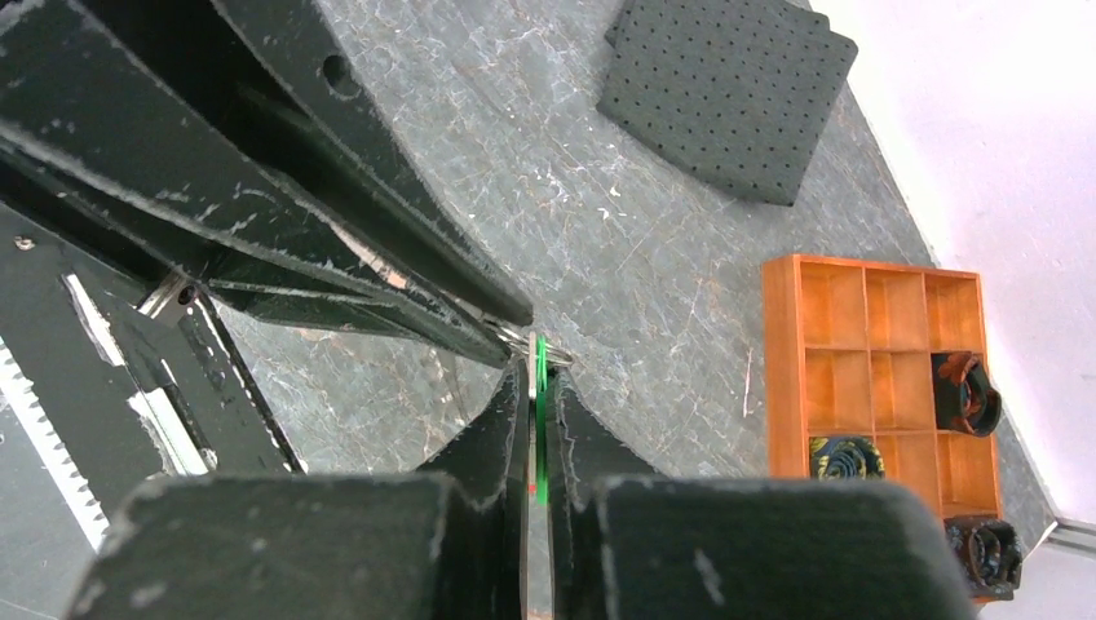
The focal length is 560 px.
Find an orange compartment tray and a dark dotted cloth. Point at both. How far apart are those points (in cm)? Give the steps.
Orange compartment tray: at (861, 315), depth: about 56.3 cm
Dark dotted cloth: at (728, 71), depth: about 56.0 cm
Offset in the image plane: about 28.1 cm
Depth offset = 56.3 - 56.0 = 0.3 cm
Total distance = sqrt(offset in the image plane^2 + depth offset^2) = sqrt(28.1^2 + 0.3^2) = 28.1 cm
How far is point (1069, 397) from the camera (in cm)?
63.5
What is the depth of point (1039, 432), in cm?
67.8
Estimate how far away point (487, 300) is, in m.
0.155
